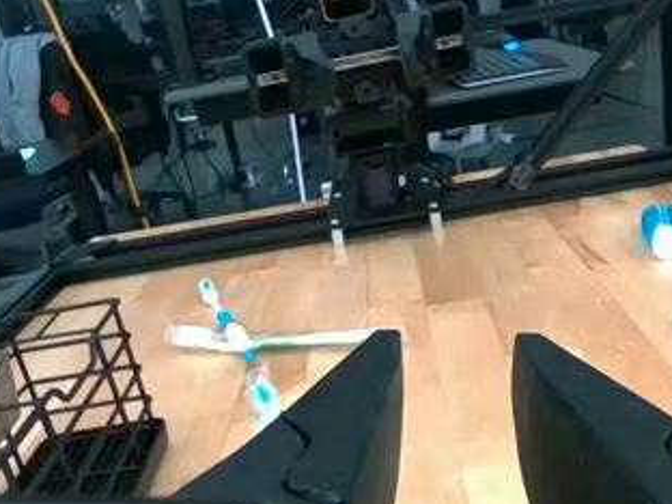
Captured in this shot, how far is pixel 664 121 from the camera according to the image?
2.557 ft

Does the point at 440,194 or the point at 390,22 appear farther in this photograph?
the point at 440,194

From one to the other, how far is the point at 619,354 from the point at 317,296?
27.8cm

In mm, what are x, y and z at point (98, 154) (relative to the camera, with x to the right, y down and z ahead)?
(-762, -317, 2307)

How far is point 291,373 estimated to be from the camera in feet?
1.671

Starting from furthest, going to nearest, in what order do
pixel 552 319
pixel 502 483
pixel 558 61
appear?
pixel 558 61 > pixel 552 319 > pixel 502 483

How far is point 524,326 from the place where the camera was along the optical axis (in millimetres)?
506

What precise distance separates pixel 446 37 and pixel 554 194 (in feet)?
0.842

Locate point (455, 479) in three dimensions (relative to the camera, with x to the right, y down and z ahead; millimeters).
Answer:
(64, 120, 366)

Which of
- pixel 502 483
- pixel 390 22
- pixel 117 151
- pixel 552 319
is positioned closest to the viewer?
pixel 502 483

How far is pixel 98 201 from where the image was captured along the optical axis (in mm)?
2297

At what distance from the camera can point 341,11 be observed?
0.577 metres

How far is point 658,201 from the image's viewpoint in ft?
2.276

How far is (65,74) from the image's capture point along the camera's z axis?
9.919ft

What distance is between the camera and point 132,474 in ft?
1.340

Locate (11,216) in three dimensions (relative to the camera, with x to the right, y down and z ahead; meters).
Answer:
(-1.256, -0.140, 2.809)

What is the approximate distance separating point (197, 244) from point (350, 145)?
211mm

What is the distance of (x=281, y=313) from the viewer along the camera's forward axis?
0.613 metres

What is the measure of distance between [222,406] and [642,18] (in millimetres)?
551

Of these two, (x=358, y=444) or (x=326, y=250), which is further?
(x=326, y=250)

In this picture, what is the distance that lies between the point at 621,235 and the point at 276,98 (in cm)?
33.6

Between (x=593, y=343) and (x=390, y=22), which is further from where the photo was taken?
(x=390, y=22)

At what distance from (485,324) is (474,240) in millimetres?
181
